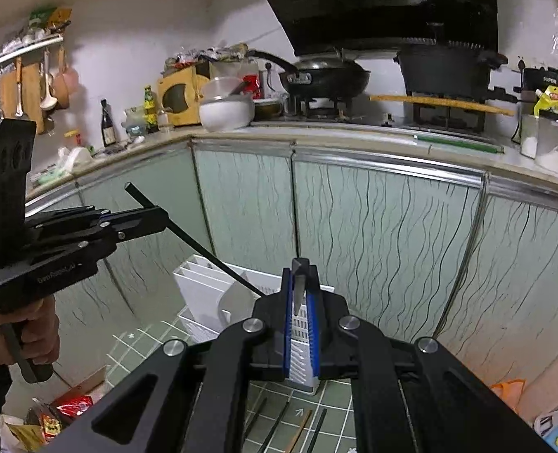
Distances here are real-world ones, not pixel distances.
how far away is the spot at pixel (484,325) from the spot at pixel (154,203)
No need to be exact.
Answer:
1.06 m.
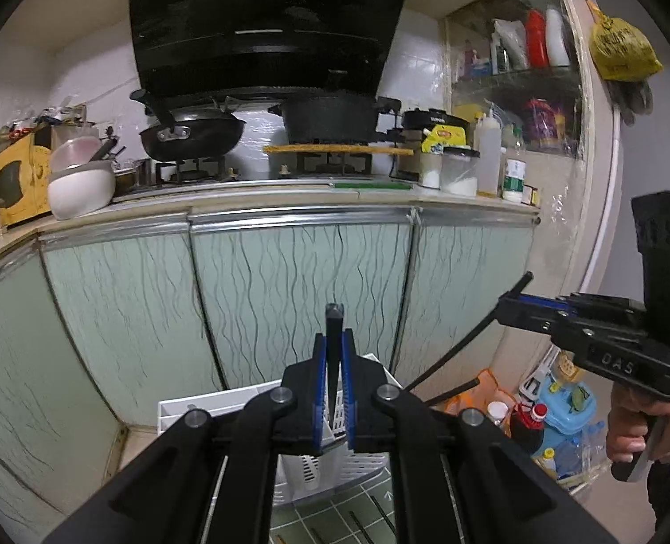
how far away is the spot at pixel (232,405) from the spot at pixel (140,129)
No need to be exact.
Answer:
1.11 m.
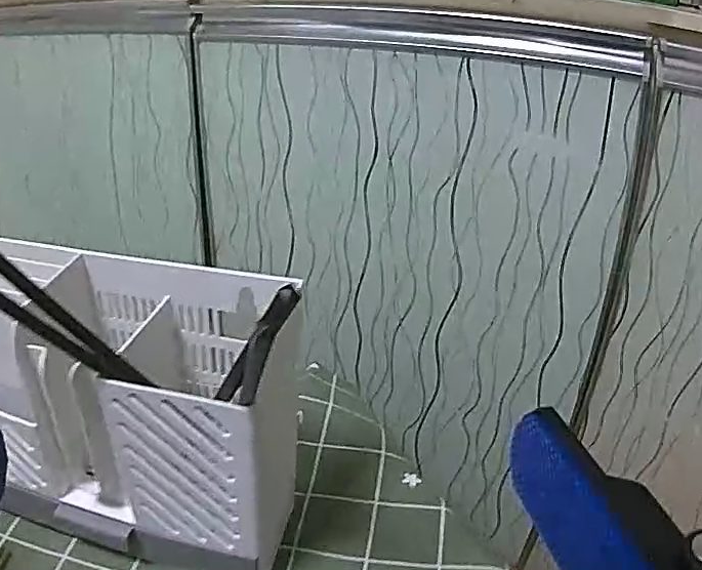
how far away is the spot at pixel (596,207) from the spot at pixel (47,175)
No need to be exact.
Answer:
0.69 m.
